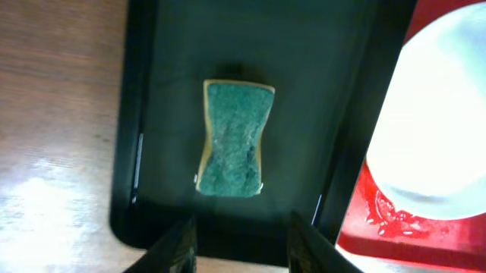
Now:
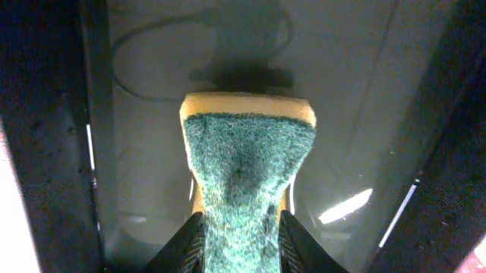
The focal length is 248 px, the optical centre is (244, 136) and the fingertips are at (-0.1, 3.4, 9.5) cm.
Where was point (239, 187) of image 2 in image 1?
[234, 124]
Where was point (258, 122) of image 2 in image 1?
[246, 85]
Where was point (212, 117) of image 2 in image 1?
[222, 84]
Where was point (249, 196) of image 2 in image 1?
[239, 131]
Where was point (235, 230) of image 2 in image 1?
[230, 154]
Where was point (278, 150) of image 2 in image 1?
[255, 105]
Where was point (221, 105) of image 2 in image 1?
[226, 80]
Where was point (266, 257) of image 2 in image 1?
[248, 179]
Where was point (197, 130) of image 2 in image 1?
[214, 90]
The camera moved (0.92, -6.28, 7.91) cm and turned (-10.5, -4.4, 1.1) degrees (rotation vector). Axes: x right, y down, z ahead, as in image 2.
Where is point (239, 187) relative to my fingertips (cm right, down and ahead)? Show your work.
Match in image 1: (234, 124)
Lens distortion: small
Corrected for the turn = (234, 124) rotated by (10.5, 4.4, -1.1) degrees = (252, 78)
Shift in y = 78 - 187 = -109 px
Pixels from centre = 78 - 136 = -58 px
Depth = (focal length * move down - pixels from centre * move ahead) / shift = (248 * (-6.28) - (-58) * 7.91) / (-109) = (-1557.44 - (-458.78)) / (-109) = -1098.66 / (-109) = 10.1 cm
Right of the camera = (x - centre x) * depth / focal length = (239 - 244) * 10.1 / 248 = -0.2 cm
Down from the camera = (y - centre y) * depth / focal length = (187 - 136) * 10.1 / 248 = 2.1 cm
From the fingertips = (right, down, depth) - fingertips = (-0.2, 2.1, 10.1) - (-0.1, 3.4, 9.5) = (-0.1, -1.3, 0.6) cm
Between the fingers? maybe
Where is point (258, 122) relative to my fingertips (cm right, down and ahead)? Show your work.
Match in image 1: (246, 85)
Lens distortion: small
Corrected for the turn = (246, 85) rotated by (10.5, 4.4, -1.1) degrees = (264, 35)
Shift in y = 35 - 122 = -87 px
Pixels from centre = 35 - 136 = -101 px
Depth = (focal length * move down - pixels from centre * move ahead) / shift = (248 * (-6.28) - (-101) * 7.91) / (-87) = (-1557.44 - (-798.91)) / (-87) = -758.53 / (-87) = 8.7 cm
Right of the camera = (x - centre x) * depth / focal length = (258 - 244) * 8.7 / 248 = 0.5 cm
Down from the camera = (y - centre y) * depth / focal length = (122 - 136) * 8.7 / 248 = -0.5 cm
From the fingertips = (right, down, depth) - fingertips = (0.5, -0.5, 8.7) - (-0.1, 3.4, 9.5) = (0.6, -3.9, -0.8) cm
Between the fingers? no
